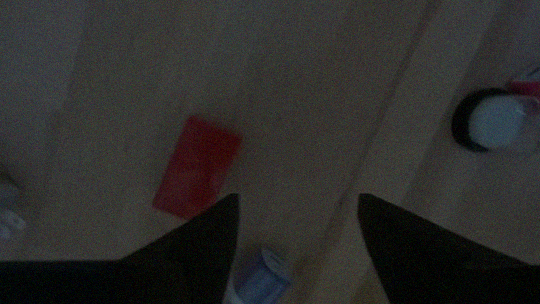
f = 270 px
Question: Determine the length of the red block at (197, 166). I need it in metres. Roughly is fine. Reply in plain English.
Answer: Physically, the red block at (197, 166) is about 0.06 metres in length.

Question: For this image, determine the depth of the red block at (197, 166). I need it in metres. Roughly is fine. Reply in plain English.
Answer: Along the camera's viewing axis, the red block at (197, 166) is 0.16 metres out.

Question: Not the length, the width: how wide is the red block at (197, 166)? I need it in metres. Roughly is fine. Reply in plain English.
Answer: Edge to edge, the red block at (197, 166) spans 0.03 metres.

